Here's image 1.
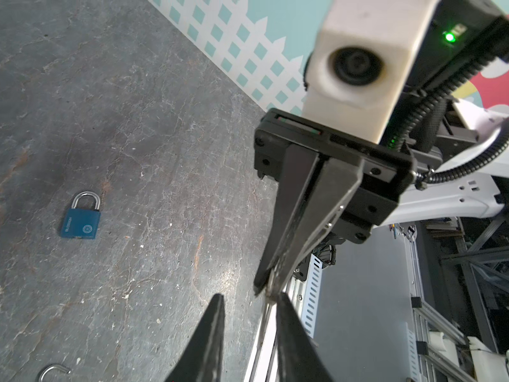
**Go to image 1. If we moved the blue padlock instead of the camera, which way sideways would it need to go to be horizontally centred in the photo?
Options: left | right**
right

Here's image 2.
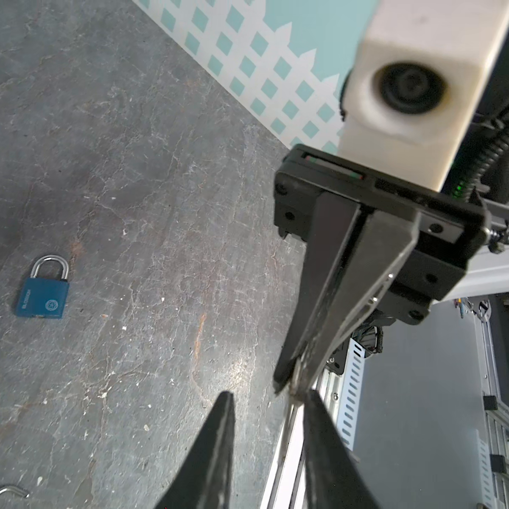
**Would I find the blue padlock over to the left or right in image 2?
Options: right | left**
left

